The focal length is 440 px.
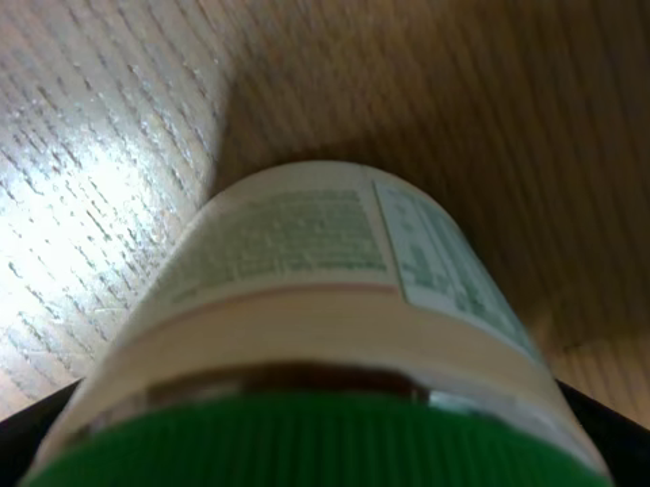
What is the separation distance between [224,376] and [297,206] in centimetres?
3.3

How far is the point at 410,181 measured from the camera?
0.088 meters

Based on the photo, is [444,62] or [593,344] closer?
[444,62]

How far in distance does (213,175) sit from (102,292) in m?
0.042

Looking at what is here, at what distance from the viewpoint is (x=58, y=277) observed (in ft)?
0.329

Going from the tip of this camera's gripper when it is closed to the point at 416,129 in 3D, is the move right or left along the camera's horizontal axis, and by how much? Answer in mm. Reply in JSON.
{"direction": "right", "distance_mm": 20}

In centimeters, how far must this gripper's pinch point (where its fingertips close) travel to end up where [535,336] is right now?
5.6

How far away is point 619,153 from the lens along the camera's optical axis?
8.5cm

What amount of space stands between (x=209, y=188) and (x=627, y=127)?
0.266ft

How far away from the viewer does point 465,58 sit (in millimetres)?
78

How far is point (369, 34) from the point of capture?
7.6 centimetres

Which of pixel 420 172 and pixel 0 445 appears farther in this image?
pixel 420 172

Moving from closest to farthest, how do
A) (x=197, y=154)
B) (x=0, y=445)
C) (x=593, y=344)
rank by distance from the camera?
(x=0, y=445) → (x=197, y=154) → (x=593, y=344)

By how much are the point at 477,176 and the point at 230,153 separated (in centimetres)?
4.9

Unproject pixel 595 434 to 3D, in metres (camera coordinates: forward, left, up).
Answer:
(0.071, -0.043, -0.031)

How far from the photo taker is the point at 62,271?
0.326ft

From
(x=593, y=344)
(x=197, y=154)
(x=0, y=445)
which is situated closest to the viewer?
(x=0, y=445)

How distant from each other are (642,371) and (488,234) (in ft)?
0.189

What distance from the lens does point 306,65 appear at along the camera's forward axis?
0.257 feet

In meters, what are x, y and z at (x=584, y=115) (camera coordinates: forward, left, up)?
(0.082, -0.048, 0.024)

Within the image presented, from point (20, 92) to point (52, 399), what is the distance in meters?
0.058

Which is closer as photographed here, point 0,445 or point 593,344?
point 0,445

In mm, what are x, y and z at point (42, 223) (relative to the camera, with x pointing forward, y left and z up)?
(94, 62, 4)

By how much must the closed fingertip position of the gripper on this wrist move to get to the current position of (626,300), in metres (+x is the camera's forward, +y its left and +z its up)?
(0.005, -0.071, 0.021)

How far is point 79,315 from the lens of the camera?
105 mm

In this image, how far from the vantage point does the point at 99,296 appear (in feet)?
0.337
